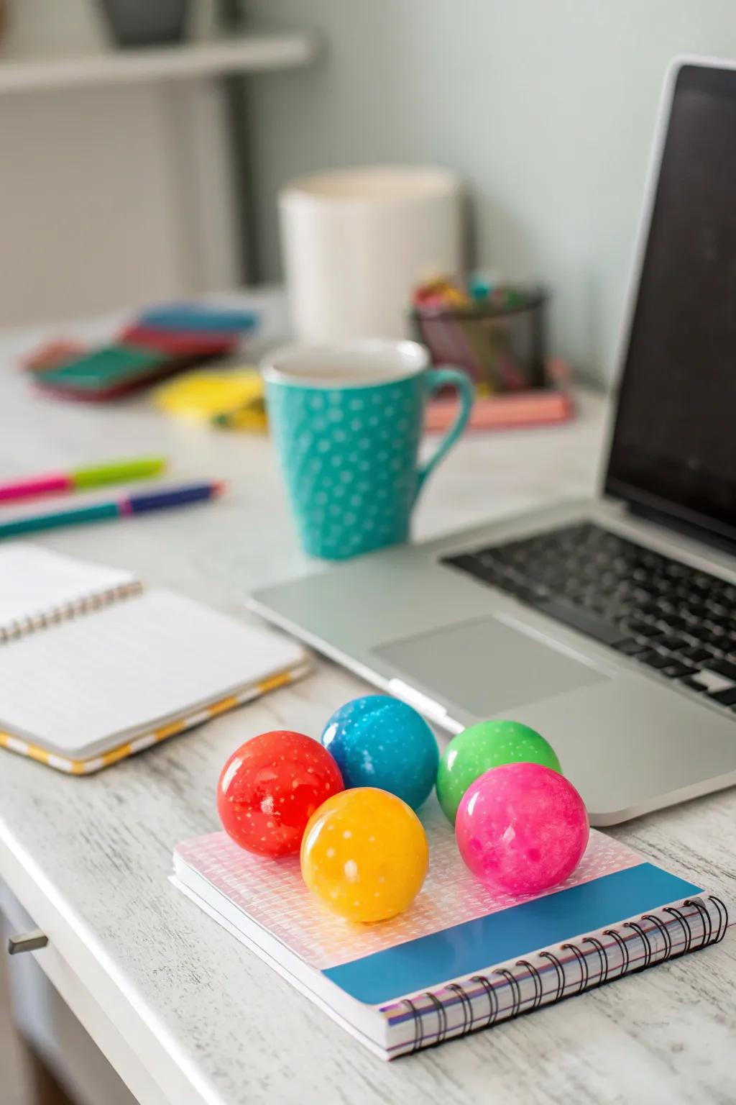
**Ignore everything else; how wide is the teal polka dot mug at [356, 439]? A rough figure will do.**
about 12 cm

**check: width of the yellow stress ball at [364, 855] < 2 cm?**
no

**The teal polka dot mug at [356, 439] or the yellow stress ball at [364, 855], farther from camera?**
the teal polka dot mug

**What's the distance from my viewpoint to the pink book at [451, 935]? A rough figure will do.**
about 75 cm

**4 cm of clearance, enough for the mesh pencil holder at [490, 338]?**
no

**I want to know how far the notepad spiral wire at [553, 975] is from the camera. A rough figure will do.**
about 73 cm

